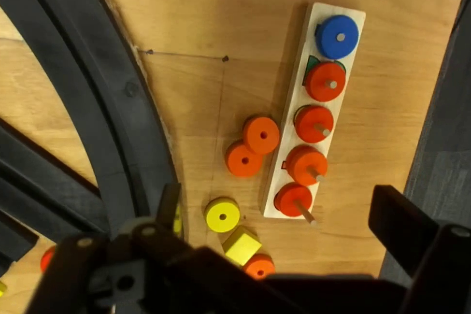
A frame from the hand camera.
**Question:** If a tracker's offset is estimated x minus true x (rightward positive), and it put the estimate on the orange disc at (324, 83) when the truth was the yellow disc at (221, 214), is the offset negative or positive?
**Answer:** Positive.

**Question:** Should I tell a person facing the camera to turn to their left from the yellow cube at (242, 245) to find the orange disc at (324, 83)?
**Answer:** Yes.

